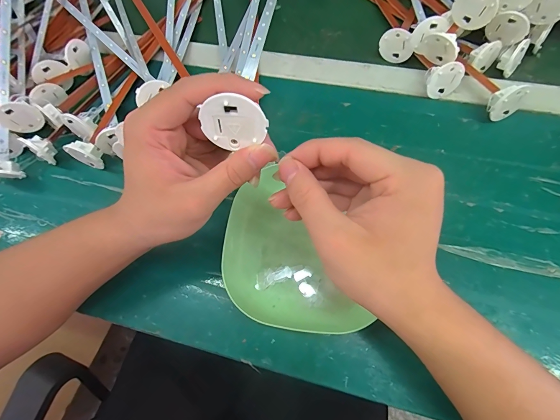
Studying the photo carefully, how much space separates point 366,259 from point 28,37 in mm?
514

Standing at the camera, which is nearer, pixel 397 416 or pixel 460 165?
pixel 460 165

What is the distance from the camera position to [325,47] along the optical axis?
0.391 metres

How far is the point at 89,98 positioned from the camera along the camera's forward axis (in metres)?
0.362

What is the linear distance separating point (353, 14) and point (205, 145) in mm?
327

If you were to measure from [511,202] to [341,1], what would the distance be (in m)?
0.342

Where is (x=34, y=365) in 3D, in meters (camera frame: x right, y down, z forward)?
(-0.343, 0.217, 0.426)

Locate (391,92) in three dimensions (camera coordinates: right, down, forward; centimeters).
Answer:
(12.6, -13.2, 34.4)

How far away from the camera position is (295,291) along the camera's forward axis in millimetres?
265

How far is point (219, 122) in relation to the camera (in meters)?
0.174

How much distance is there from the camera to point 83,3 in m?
0.425

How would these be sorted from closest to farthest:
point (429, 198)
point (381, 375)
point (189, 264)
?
point (429, 198) < point (381, 375) < point (189, 264)

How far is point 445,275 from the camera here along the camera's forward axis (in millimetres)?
263

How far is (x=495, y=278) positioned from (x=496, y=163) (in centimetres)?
11.4

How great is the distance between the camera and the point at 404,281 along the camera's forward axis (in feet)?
0.513

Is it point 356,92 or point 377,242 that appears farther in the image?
point 356,92

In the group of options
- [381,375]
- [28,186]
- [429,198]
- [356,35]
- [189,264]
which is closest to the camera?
[429,198]

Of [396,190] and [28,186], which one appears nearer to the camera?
[396,190]

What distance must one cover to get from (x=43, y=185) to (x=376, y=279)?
0.364 m

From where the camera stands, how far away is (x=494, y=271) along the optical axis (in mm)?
261

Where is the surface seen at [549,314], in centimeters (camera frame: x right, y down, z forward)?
(21.7, 8.4, 24.5)

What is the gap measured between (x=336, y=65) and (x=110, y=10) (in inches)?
12.55

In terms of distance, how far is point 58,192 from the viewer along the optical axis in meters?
0.334
